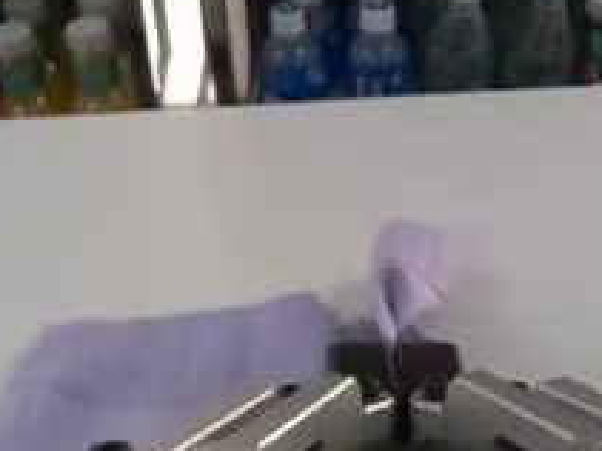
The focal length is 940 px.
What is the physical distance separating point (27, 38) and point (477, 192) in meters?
0.69

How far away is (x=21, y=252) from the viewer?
9.92 inches

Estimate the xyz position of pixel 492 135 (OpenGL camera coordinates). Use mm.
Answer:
(58, 27, -280)

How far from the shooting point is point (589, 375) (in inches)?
8.10

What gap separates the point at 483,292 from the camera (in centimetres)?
22.8

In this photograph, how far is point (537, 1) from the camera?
0.83 meters

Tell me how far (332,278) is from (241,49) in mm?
629

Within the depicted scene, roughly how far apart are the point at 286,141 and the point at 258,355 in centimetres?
7.2

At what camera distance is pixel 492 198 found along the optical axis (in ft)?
0.84

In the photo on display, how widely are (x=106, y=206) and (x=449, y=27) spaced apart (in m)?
0.64

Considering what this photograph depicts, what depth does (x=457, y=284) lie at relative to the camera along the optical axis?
9.08 inches

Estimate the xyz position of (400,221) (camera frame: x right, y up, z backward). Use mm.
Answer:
(27, 1, -249)

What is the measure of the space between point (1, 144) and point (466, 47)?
628 mm

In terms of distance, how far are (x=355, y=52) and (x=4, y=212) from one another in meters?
0.64

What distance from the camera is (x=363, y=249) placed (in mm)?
243

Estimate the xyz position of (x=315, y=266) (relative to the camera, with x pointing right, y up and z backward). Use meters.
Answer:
(0.004, -0.010, -0.238)

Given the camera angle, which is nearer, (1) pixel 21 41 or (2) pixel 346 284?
(2) pixel 346 284

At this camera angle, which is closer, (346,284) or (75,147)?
(346,284)

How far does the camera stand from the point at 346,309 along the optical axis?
0.818 feet

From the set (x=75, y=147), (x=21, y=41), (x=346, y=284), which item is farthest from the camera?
(x=21, y=41)

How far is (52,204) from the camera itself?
26.9 cm

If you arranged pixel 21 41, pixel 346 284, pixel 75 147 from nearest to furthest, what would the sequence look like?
pixel 346 284
pixel 75 147
pixel 21 41
